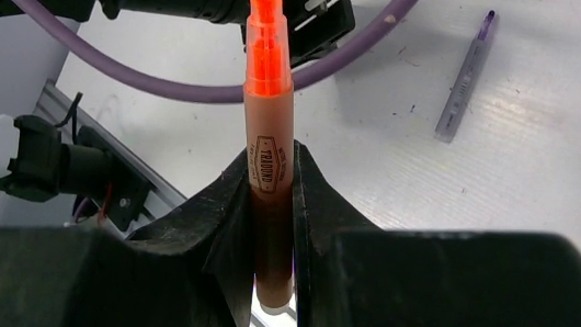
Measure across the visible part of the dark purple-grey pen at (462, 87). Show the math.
True span ≈ 10.4 cm
Endpoints: (442, 139), (494, 11)
Apparent span = √((494 − 442)² + (139 − 11)²) = 138 px
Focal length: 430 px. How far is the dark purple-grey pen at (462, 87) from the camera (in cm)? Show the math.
Depth = focal length × true span ÷ apparent span = 430 × 10.4 ÷ 138 = 32.4 cm
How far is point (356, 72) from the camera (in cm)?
38.7
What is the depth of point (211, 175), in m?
0.468
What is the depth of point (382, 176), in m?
0.349
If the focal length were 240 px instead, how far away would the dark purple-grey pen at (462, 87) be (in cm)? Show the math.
Depth = focal length × true span ÷ apparent span = 240 × 10.4 ÷ 138 = 18.1 cm
